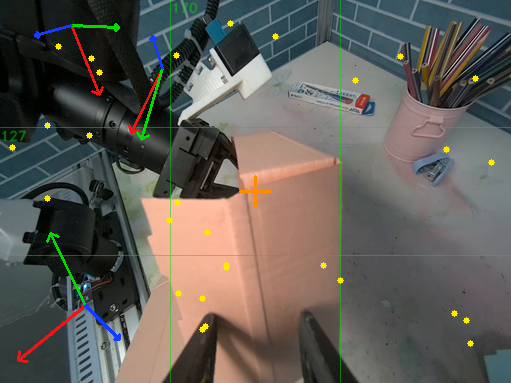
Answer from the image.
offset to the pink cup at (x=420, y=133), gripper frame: 28 centimeters right, 2 centimeters up and 31 centimeters forward
